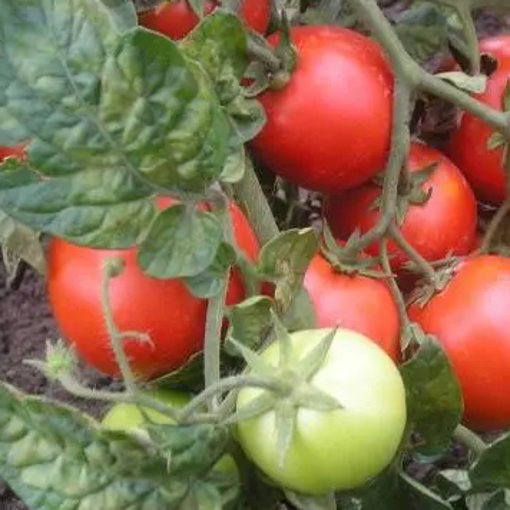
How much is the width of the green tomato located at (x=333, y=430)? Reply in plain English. Roughly 2.1 inches.
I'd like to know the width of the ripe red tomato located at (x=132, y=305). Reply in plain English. Maybe 2.7 inches.
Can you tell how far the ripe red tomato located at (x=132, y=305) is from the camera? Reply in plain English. Looks like 23.7 inches.
